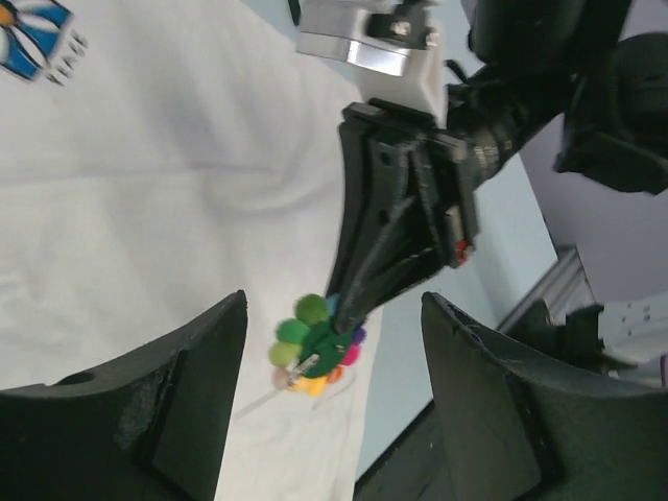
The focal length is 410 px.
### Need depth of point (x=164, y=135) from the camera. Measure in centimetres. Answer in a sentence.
The distance from the camera to point (x=164, y=135) is 34.2 centimetres.

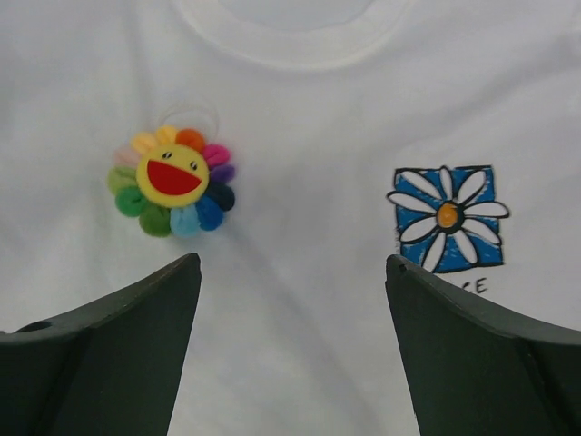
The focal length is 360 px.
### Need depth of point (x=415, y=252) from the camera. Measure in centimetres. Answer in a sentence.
The distance from the camera to point (x=415, y=252) is 22.2 centimetres.

